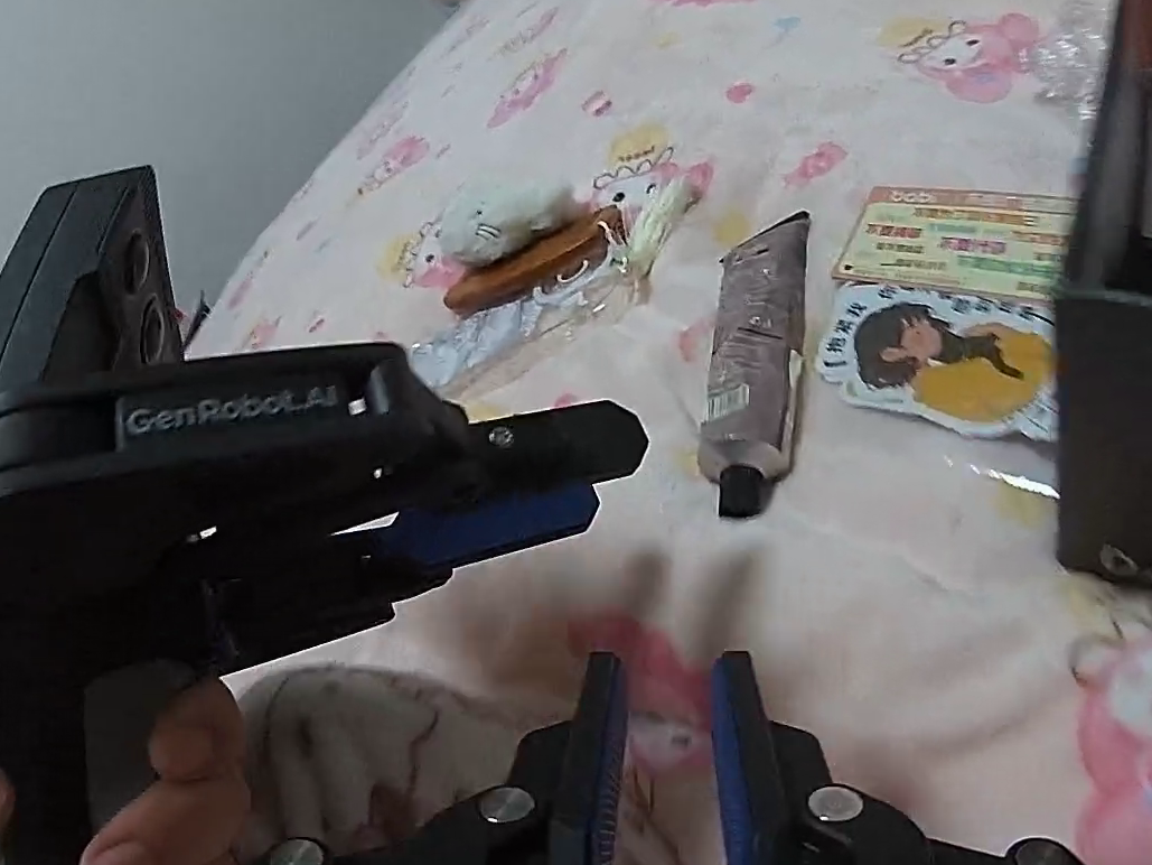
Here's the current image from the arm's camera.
> In relation to the sticker card, is the grey tube right or left in the image?
Left
> For grasp planning: is the width of the grey tube less than 2.9 inches? Return a boolean.
True
